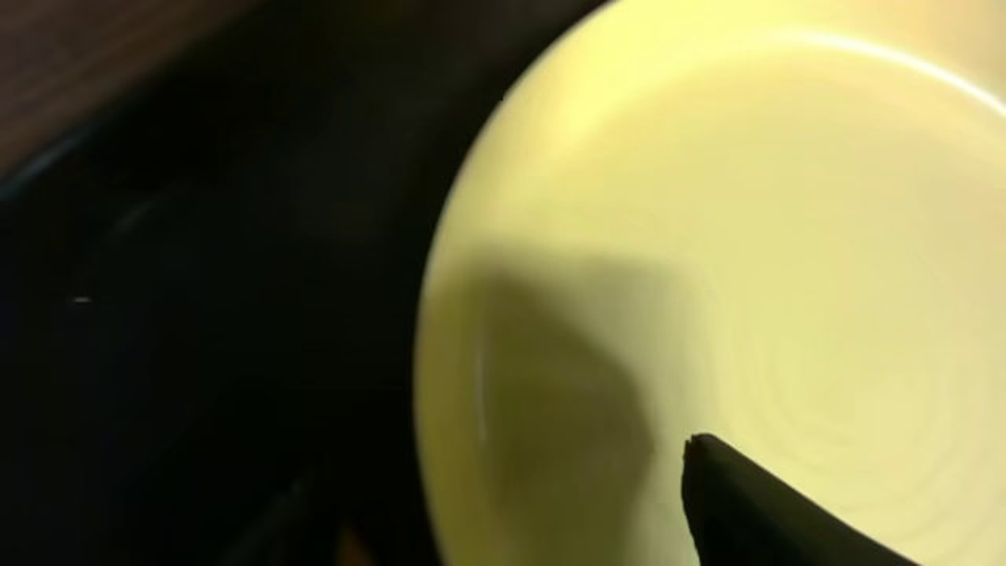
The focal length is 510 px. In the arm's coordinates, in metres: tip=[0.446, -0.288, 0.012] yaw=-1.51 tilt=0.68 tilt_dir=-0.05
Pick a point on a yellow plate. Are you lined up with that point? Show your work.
Yellow plate: pixel (717, 261)
Going straight down, the gripper lands at: (496, 457)
Gap right in the image ≈ 0.049 m
Gap up in the image ≈ 0.042 m
Image right, in the arm's axes = (cos(yaw), sin(yaw)) = (cos(-1.51), sin(-1.51)) = (0.061, -0.998)
Image up, in the arm's axes = (-sin(yaw), cos(yaw)) = (0.998, 0.061)
Move = gap right * image right + gap up * image up = 0.049 * (0.061, -0.998) + 0.042 * (0.998, 0.061) = (0.045, -0.046) m
Target = tip + move = (0.446, -0.288) + (0.045, -0.046) = (0.491, -0.334) m
Length of the move = sqrt(0.045^2 + (-0.046)^2) = 0.064 m
Lined up (within 0.02 m)? 0.064 >= 0.02, so no
